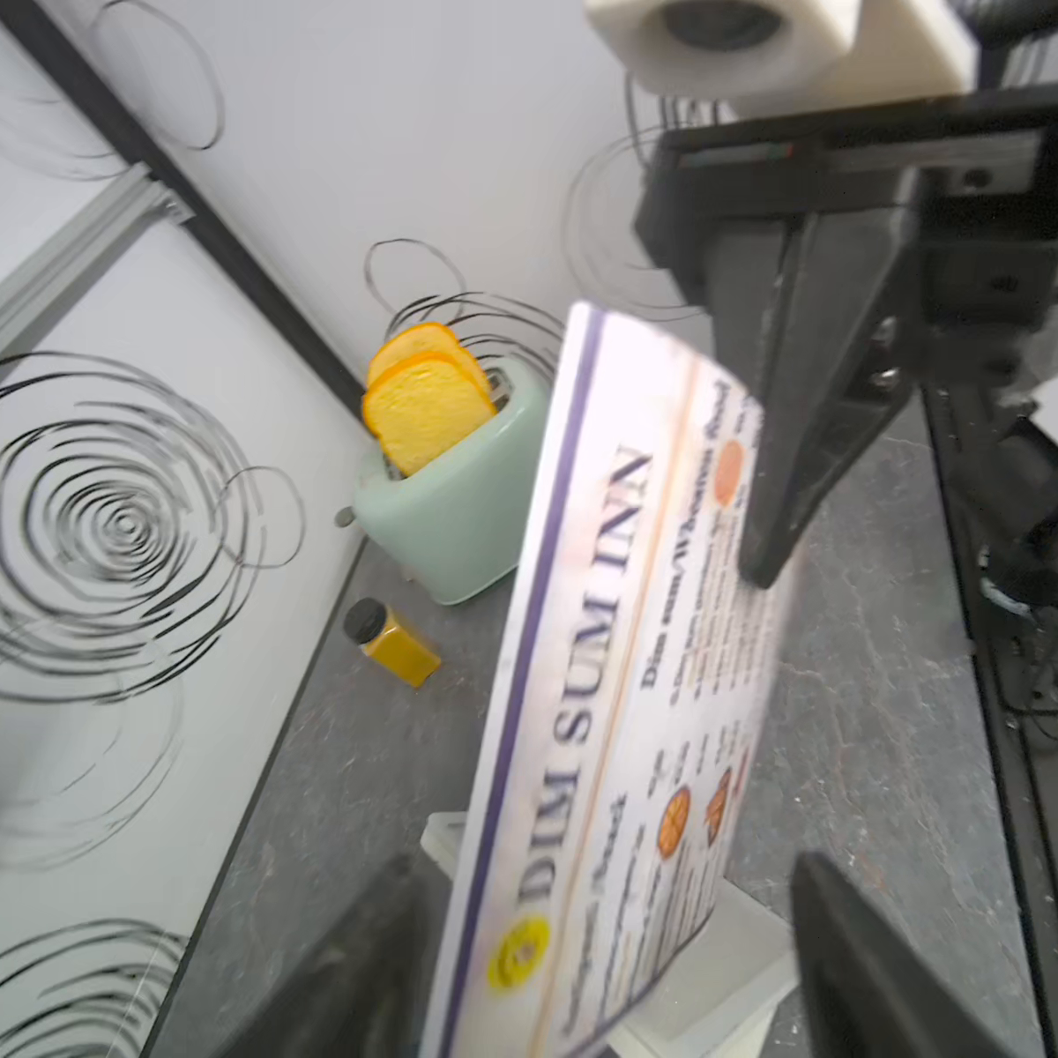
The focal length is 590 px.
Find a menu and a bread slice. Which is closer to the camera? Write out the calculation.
Menu: at (642, 641), depth: about 12.0 cm
Bread slice: at (425, 402), depth: about 55.7 cm
Compare the depths: 12.0 < 55.7
Closer to the camera: menu
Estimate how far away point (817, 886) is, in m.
0.09
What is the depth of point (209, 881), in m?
0.64
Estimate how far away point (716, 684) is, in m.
0.15
